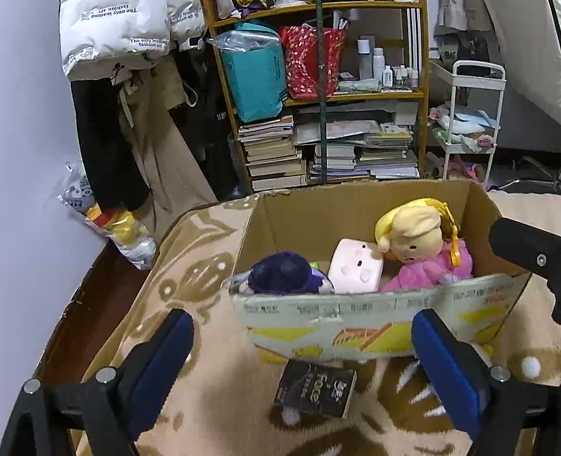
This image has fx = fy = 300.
the pale pink square plush at [355, 266] distance to camera: 284 millimetres
farther of the cluttered wooden shelf at [322, 86] and the yellow plush at [413, 230]: the cluttered wooden shelf
the white trolley at [471, 124] range from camera: 768 millimetres
the dark purple plush at [281, 273] depth: 195 millimetres
pixel [56, 271] compared to the cardboard box at [355, 326], nearer: the cardboard box at [355, 326]
pixel [98, 115] z distance from camera: 716 millimetres
